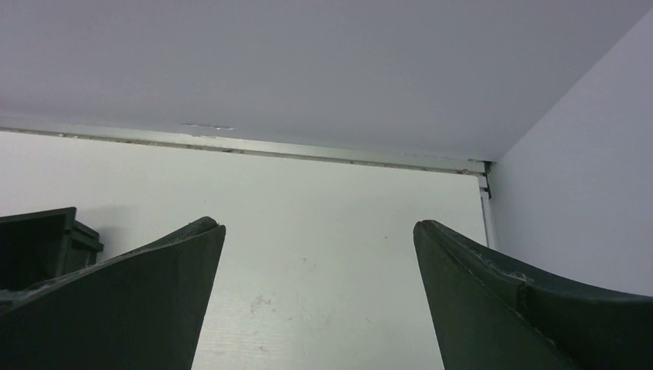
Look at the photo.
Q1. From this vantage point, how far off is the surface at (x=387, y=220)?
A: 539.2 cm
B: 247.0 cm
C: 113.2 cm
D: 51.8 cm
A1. D

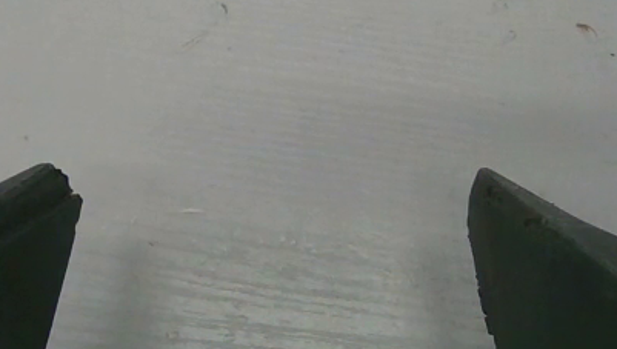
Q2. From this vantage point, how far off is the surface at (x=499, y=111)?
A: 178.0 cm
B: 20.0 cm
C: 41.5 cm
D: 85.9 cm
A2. B

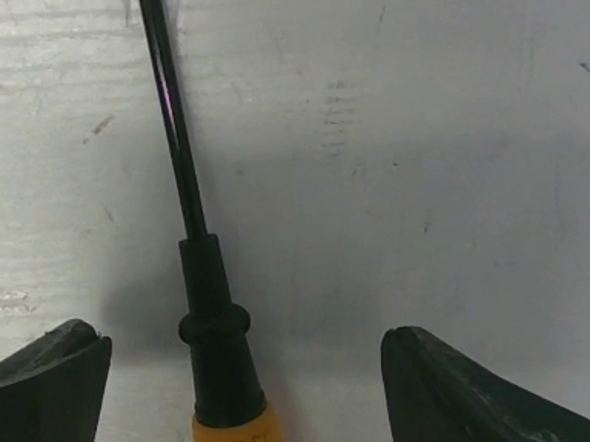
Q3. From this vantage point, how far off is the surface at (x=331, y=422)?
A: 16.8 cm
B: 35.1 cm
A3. A

